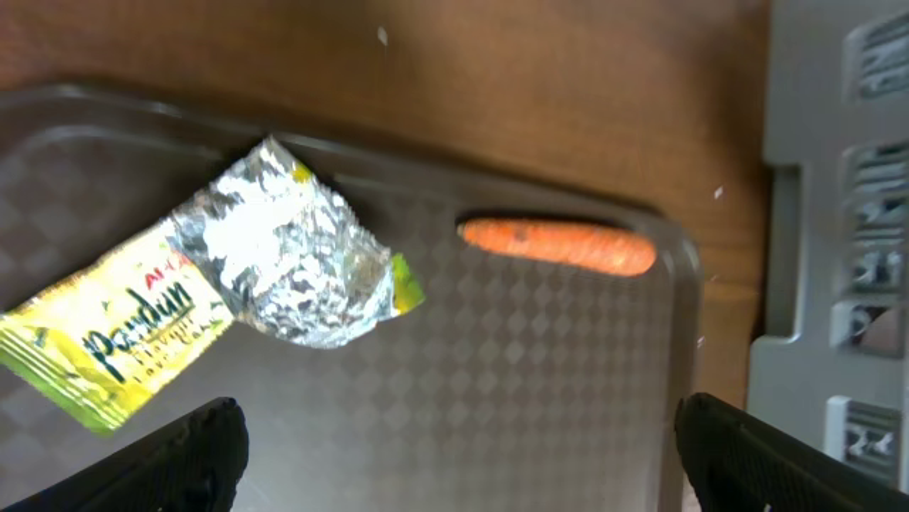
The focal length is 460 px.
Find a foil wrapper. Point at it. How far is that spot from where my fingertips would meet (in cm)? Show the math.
Where the fingertips would meet: pixel (453, 421), depth: about 9.5 cm
Foil wrapper: pixel (273, 239), depth: about 18.8 cm
Ahead = object depth - fingertip depth = 18.8 - 9.5 = 9.3 cm
Right of the fingertips: about -7.5 cm
Down from the fingertips: about -4.1 cm
Straight-line distance = sqrt(ahead^2 + right^2 + down^2) = sqrt(9.3^2 + (-7.5)^2 + (-4.1)^2) = 12.6 cm
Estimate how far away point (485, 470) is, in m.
0.268
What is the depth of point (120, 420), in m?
0.180
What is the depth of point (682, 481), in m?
0.338
